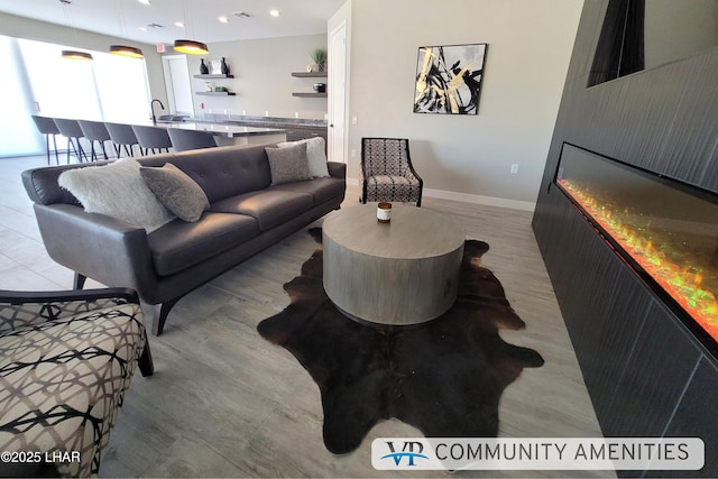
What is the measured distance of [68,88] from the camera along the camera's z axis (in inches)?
283

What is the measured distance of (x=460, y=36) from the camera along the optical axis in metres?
3.97

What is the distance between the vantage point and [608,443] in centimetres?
126

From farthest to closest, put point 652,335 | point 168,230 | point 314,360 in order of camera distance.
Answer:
point 168,230
point 314,360
point 652,335

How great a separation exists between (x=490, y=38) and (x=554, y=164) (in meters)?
1.90

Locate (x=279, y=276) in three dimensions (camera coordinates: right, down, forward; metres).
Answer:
(-0.62, 0.29, 2.46)

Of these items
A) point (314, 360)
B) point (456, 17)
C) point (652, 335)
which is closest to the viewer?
point (652, 335)

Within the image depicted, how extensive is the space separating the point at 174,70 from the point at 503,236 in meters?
9.39

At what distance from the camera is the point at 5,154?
6391mm

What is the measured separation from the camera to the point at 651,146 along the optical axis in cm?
137

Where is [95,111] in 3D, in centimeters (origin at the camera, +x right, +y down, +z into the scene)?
(-646, -314, 770)

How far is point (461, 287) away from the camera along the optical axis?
2.34 m

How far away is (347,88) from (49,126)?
17.5ft

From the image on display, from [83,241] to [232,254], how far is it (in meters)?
0.79

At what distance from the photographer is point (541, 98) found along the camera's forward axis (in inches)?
152

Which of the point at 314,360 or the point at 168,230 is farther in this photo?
the point at 168,230

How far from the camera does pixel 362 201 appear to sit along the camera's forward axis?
3773 mm

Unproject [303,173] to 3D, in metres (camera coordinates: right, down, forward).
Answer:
(-0.60, -0.72, 3.41)

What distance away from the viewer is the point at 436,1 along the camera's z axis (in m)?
3.96

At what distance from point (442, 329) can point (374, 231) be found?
74cm

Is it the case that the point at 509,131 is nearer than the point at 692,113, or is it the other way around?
the point at 692,113

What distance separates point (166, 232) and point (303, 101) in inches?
233

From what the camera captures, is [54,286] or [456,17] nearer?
[54,286]
